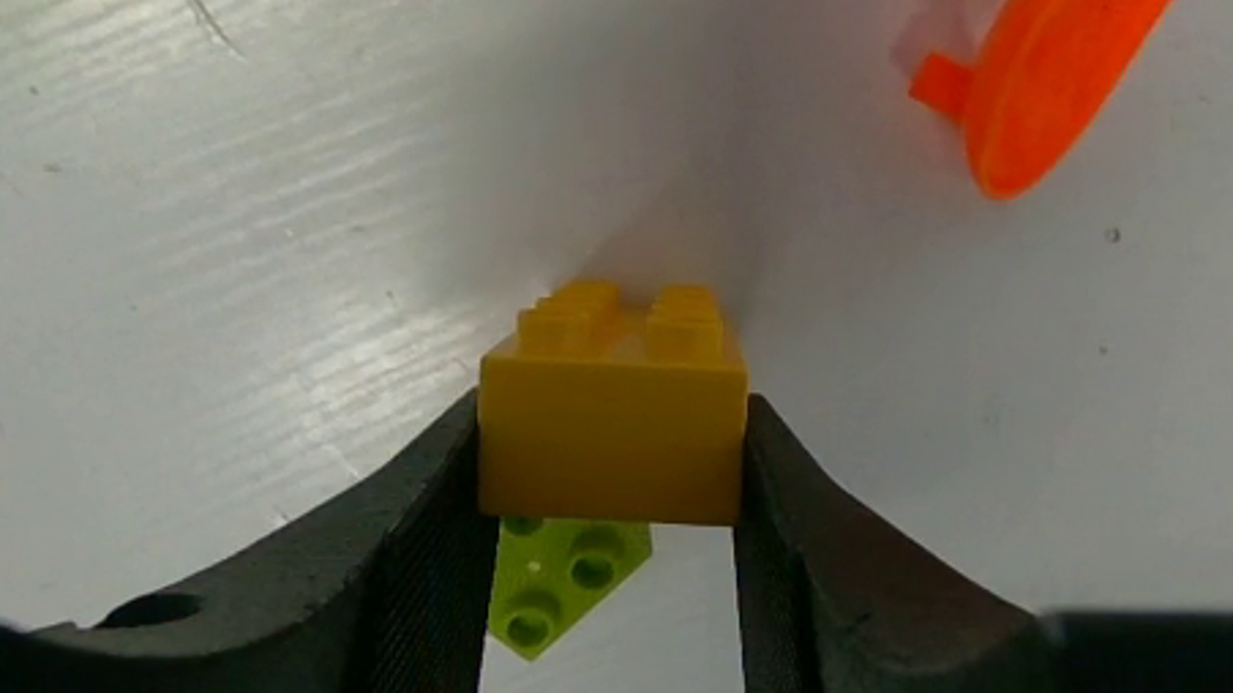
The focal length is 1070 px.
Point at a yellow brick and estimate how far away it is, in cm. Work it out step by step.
Pixel: (612, 405)
Edges: (481, 396), (746, 407)
Size in pixels = √((746 − 481)² + (407 − 396)²) = 265 px
Actual size ≈ 3.1 cm
Distance = focal length × actual size / size in pixels = 1070 × 3.1 / 265 = 12.5 cm
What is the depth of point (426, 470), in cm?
11.0
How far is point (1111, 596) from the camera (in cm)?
22.0
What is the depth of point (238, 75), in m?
0.17
